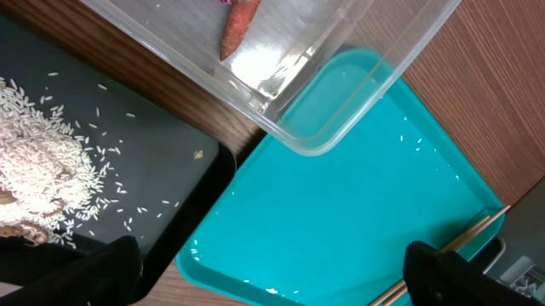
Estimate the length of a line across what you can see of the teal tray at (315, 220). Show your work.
Physical size ≈ 31.9 cm
Edge pixels: (216, 291), (442, 130)
Size in pixels = √((442 − 216)² + (291 − 130)²) = 277 px
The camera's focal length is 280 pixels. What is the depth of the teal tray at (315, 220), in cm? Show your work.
Distance = focal length × physical size / size in pixels = 280 × 31.9 / 277 = 32.2 cm
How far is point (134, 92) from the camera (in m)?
0.22
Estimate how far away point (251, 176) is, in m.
0.28
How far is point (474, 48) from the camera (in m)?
0.30
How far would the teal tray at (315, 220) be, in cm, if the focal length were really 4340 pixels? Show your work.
Distance = focal length × physical size / size in pixels = 4340 × 31.9 / 277 = 499.8 cm
